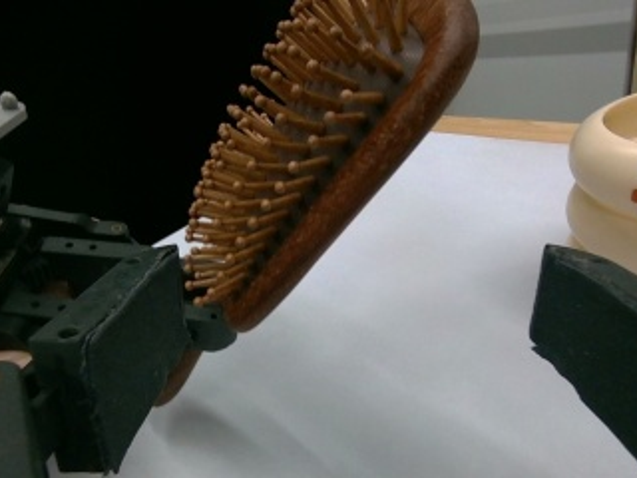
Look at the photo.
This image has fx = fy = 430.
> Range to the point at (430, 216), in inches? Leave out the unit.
14.3
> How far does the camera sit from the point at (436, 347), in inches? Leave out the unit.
9.8
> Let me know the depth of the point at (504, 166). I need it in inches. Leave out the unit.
15.8
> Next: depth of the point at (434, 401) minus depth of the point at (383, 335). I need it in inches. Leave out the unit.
-1.9
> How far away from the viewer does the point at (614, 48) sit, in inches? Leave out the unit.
46.4
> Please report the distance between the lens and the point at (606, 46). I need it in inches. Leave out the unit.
46.8
